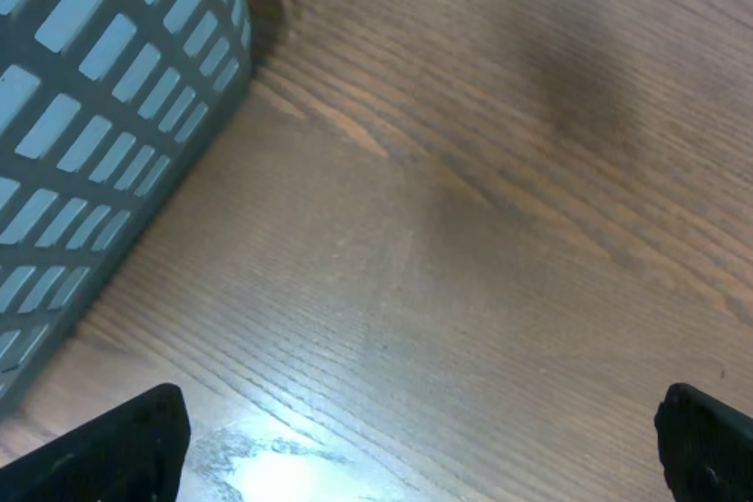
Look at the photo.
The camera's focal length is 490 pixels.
To touch the grey basket at (x=89, y=56), the robot must shift its gripper 0.119 metres to the left, 0.054 metres up and 0.117 metres forward.
